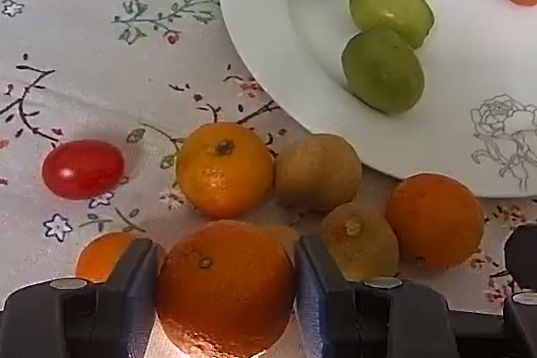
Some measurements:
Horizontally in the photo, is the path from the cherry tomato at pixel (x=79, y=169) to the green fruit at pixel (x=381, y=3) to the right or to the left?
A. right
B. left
A
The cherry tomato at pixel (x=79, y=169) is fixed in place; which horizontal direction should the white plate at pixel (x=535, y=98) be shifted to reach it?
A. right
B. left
B
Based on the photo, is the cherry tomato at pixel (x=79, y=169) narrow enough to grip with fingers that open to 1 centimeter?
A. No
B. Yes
A
